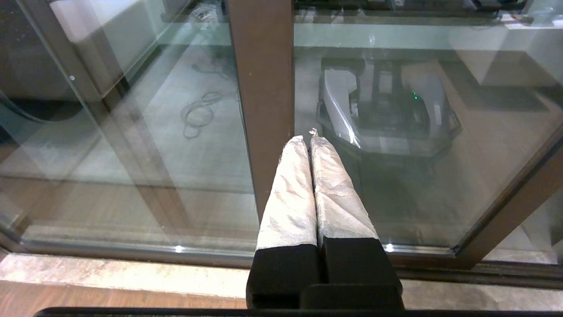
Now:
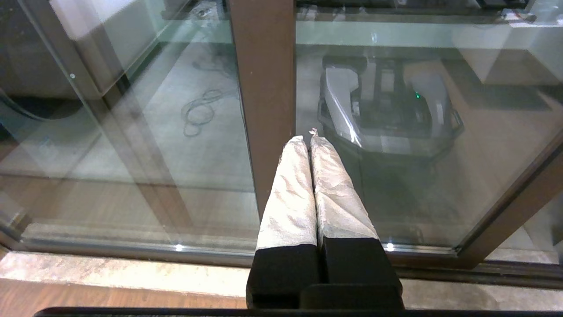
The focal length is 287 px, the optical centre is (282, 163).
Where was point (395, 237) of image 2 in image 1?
[394, 238]
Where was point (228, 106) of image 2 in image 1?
[227, 108]
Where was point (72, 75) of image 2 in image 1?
[72, 78]
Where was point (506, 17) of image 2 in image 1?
[502, 18]
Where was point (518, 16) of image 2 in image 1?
[513, 18]
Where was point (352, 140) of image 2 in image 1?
[351, 141]
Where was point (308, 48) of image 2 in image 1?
[307, 50]
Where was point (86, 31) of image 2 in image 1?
[86, 34]
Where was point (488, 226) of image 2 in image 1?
[487, 227]
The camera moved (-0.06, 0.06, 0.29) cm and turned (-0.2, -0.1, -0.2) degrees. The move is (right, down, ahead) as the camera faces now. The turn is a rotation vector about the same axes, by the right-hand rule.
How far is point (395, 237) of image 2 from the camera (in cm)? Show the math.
Match in image 1: (394, 238)
Lens distortion: small
Corrected for the turn = (394, 238) rotated by (0.2, 0.1, 0.2) degrees = (394, 237)
Disparity in x = 394 - 395 = -1 px, too small to triangulate
Depth by eye ≈ 91.4 cm
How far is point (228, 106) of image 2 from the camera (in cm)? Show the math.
Match in image 1: (227, 108)
Lens distortion: small
Corrected for the turn = (227, 108) rotated by (0.2, 0.1, 0.2) degrees = (228, 107)
Disparity in y = 107 - 106 = 1 px, too small to triangulate
Depth by eye ≈ 55.9 cm
